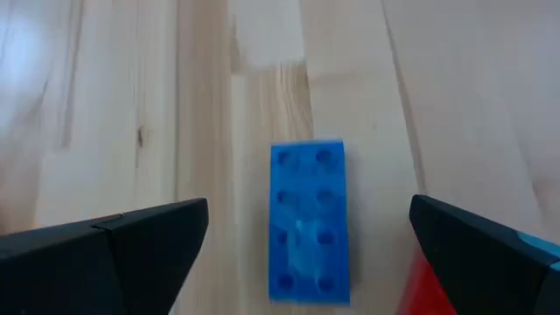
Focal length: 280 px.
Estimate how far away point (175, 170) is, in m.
0.154
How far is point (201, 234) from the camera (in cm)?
10.3
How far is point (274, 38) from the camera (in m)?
0.157
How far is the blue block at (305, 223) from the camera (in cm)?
11.3
